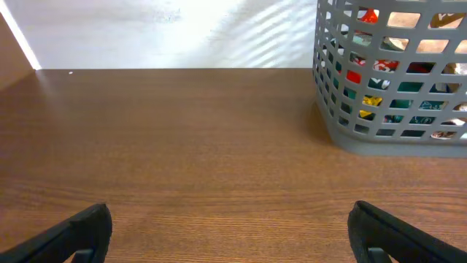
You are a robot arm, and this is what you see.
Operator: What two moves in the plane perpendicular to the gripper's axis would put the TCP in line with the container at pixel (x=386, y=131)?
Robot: 20.1 centimeters right, then 6.4 centimeters down
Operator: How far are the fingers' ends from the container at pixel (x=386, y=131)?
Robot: 29.7 centimeters
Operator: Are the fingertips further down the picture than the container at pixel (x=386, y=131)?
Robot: yes
